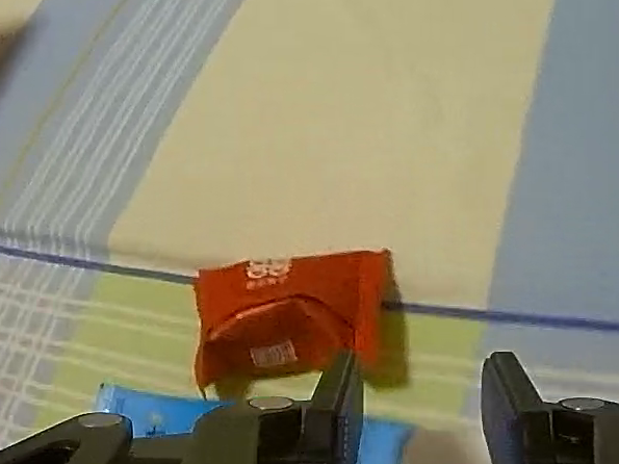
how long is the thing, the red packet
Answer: Probably 5.3 centimetres.
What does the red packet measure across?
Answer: It's about 3.3 centimetres across.
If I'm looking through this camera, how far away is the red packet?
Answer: 21.5 centimetres, roughly.
